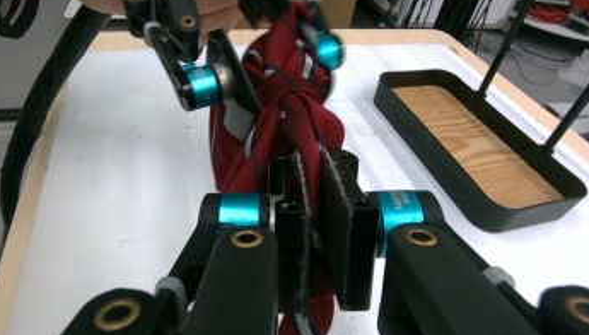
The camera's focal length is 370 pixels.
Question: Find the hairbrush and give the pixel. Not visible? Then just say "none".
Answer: none

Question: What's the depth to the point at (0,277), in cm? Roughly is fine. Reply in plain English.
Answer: Estimated at 22 cm.

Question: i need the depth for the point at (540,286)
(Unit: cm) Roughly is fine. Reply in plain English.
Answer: Roughly 27 cm.

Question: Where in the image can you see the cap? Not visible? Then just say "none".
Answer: none

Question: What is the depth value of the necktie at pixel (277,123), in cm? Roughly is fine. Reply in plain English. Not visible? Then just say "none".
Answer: Roughly 11 cm from the viewpoint.

